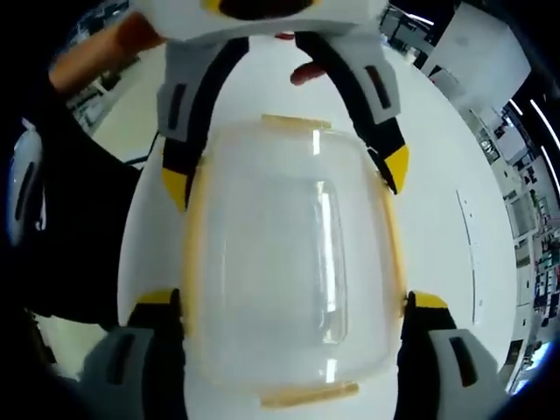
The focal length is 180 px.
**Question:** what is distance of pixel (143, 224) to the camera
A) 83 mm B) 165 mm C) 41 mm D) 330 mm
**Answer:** B) 165 mm

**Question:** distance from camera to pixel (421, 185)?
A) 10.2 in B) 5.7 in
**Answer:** A) 10.2 in

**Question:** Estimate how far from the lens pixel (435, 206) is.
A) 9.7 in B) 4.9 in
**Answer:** A) 9.7 in

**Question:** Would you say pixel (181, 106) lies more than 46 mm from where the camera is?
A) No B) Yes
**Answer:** B) Yes

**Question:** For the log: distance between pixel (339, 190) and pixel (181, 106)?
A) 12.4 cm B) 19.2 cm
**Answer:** B) 19.2 cm

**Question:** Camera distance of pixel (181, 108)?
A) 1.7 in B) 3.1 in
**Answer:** B) 3.1 in

